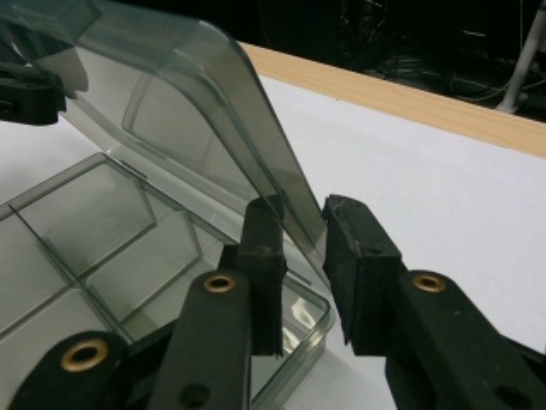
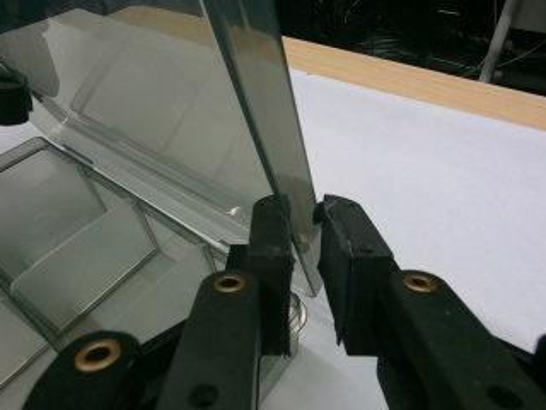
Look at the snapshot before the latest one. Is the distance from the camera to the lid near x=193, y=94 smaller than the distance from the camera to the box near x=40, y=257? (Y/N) Y
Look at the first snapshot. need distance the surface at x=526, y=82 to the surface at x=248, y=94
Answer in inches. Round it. 74 inches
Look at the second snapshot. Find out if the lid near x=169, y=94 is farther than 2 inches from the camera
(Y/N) Y
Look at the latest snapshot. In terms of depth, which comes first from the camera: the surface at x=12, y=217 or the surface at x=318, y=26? The surface at x=12, y=217
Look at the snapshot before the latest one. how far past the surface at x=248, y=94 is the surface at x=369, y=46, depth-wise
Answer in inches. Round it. 68 inches
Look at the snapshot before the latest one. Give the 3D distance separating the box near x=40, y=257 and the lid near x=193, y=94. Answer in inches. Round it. 7 inches
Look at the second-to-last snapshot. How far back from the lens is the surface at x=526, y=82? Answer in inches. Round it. 61 inches
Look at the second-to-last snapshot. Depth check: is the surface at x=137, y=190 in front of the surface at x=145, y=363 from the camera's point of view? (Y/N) N
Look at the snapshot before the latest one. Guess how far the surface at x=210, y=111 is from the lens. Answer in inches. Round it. 3 inches
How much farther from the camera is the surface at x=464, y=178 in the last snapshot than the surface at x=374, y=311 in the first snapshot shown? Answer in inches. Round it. 6 inches
